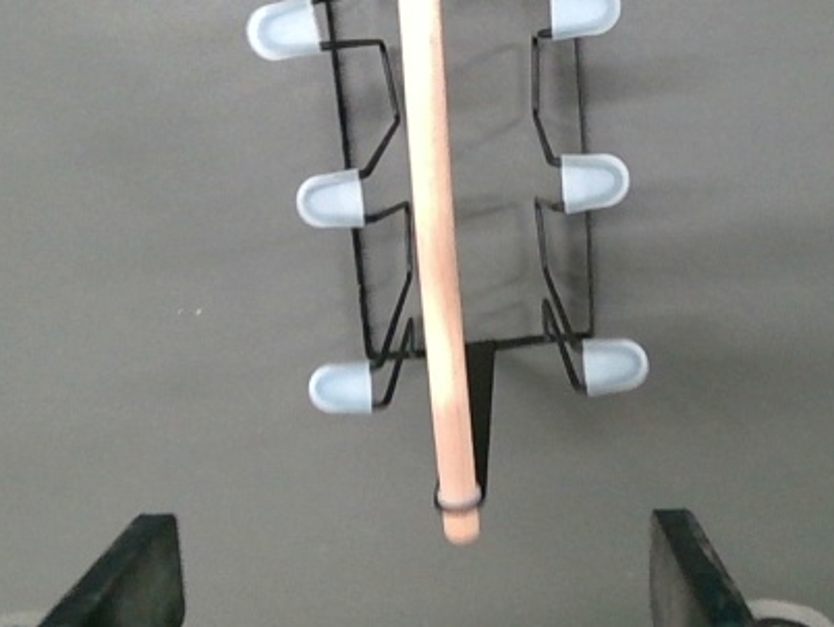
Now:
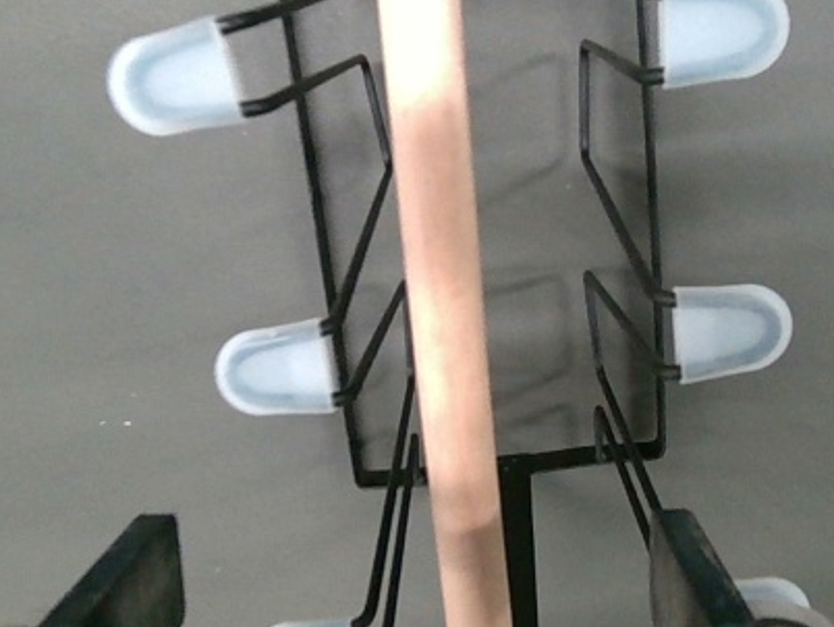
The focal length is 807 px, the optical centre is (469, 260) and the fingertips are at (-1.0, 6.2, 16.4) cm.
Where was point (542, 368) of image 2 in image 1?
[504, 274]
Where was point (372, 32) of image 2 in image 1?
[388, 26]
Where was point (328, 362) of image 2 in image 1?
[361, 196]
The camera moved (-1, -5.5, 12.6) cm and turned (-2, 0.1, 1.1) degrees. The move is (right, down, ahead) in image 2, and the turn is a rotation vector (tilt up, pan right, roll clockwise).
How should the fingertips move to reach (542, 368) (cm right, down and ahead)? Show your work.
Match in image 1: (504, 274)
Lens distortion: small
With the camera's turn undone = (504, 274) rotated by (2, -0.1, -1.1) degrees = (503, 245)
Parallax in y = 245 - 368 = -123 px
Pixels from centre = 245 - 260 = -15 px
Depth = (focal length * move down - pixels from centre * move ahead) / parallax = (807 * (-5.5) - (-15) * 12.6) / (-123) = (-4438.5 - (-189)) / (-123) = -4249.5 / (-123) = 34.5 cm
Right of the camera = (x - centre x) * depth / focal length = (542 - 469) * 34.5 / 807 = 3.1 cm
Down from the camera = (y - centre y) * depth / focal length = (368 - 260) * 34.5 / 807 = 4.6 cm
Offset = (right, down, depth) - fingertips = (3.1, 4.6, 34.5) - (-1.0, 6.2, 16.4) = (4.1, -1.6, 18.1) cm
Between the fingers? no
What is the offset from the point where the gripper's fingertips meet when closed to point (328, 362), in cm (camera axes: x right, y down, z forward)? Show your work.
Match in image 1: (361, 196)
Lens distortion: small
With the camera's turn undone = (361, 196) rotated by (2, -0.1, -1.1) degrees = (358, 170)
Parallax in y = 170 - 362 = -192 px
Pixels from centre = 170 - 260 = -90 px
Depth = (focal length * move down - pixels from centre * move ahead) / parallax = (807 * (-5.5) - (-90) * 12.6) / (-192) = (-4438.5 - (-1134)) / (-192) = -3304.5 / (-192) = 17.2 cm
Right of the camera = (x - centre x) * depth / focal length = (328 - 469) * 17.2 / 807 = -3.0 cm
Down from the camera = (y - centre y) * depth / focal length = (362 - 260) * 17.2 / 807 = 2.2 cm
Offset = (right, down, depth) - fingertips = (-3.0, 2.2, 17.2) - (-1.0, 6.2, 16.4) = (-2.0, -4.0, 0.8) cm
Between the fingers? no
